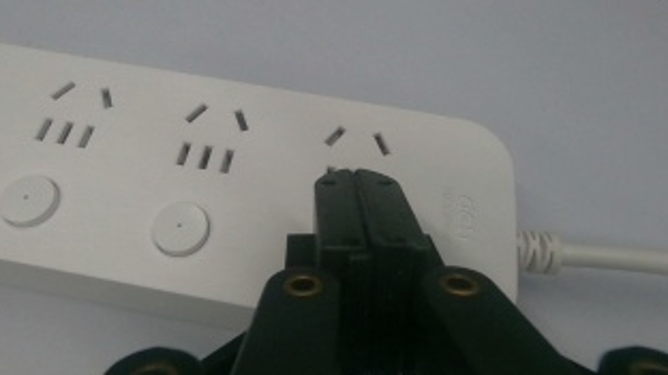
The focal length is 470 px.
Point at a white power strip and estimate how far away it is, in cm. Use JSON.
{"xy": [78, 176], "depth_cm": 12.8}
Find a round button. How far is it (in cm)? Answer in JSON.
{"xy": [183, 221], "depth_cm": 12.2}
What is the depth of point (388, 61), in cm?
19.3
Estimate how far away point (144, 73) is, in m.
0.145
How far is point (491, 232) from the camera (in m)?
0.124
